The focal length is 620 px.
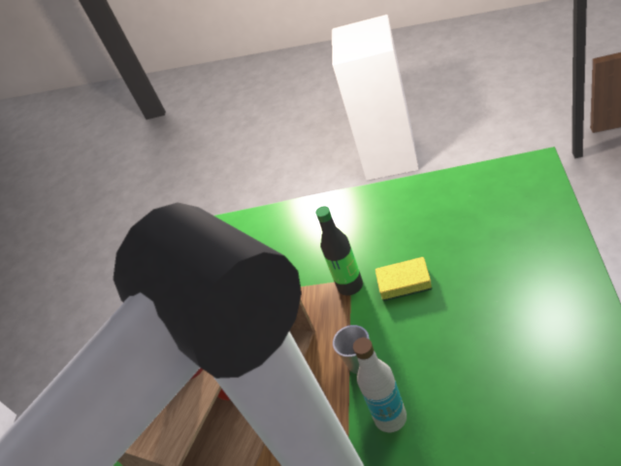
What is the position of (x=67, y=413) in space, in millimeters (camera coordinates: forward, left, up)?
(392, 154, -114)

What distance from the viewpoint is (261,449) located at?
3.777ft

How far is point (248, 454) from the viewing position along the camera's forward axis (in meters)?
1.148

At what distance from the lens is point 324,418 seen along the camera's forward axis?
54.7 centimetres

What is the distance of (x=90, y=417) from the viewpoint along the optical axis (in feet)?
1.283

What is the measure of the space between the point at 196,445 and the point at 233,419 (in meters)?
0.083

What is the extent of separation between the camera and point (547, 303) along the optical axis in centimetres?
120.3

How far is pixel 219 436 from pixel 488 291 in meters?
0.602

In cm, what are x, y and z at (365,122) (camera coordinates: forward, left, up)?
(245.6, -21.6, 43.4)

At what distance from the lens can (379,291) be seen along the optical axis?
4.263ft

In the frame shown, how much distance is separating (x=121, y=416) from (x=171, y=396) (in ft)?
0.114

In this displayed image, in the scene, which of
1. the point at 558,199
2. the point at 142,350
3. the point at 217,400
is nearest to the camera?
the point at 142,350

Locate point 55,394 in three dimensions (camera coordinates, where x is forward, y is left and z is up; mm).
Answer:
(400, 164, -104)

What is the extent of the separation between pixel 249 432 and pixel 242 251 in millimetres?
875

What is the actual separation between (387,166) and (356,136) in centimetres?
20.6

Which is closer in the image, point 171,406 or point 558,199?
point 171,406

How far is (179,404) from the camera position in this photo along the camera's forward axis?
3.303 feet

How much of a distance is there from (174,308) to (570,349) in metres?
0.936

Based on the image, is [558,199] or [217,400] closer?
[217,400]

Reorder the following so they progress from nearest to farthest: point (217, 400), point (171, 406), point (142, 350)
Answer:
1. point (142, 350)
2. point (171, 406)
3. point (217, 400)

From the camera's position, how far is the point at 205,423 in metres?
1.221

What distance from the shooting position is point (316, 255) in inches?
57.65
